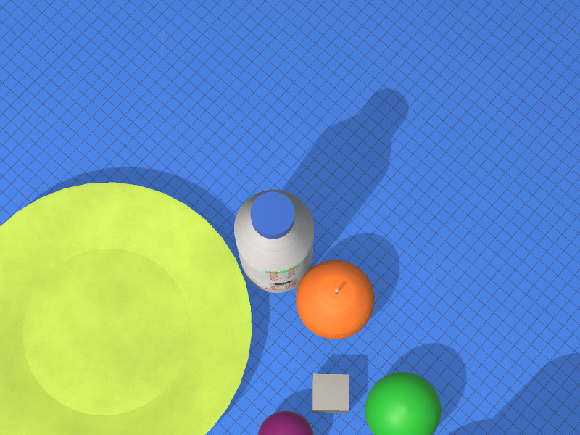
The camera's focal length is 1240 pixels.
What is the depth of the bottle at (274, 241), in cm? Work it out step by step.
Physical size: about 5.5 cm
Opposite edges: (235, 241), (313, 241)
Apparent size = 313 - 235 = 78 px
Distance = focal length * physical size / apparent size = 1240 * 5.5 / 78 = 87.4 cm
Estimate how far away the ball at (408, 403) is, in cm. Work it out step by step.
Physical size: about 5.4 cm
Opposite edges: (365, 403), (439, 403)
Apparent size = 439 - 365 = 74 px
Distance = focal length * physical size / apparent size = 1240 * 5.4 / 74 = 90.5 cm
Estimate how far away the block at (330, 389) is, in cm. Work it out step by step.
Physical size: about 2.9 cm
Opposite edges: (330, 374), (330, 412)
Apparent size = 412 - 374 = 38 px
Distance = focal length * physical size / apparent size = 1240 * 2.9 / 38 = 94.6 cm
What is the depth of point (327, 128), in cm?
100.7
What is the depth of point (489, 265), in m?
0.980
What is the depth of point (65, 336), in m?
0.965
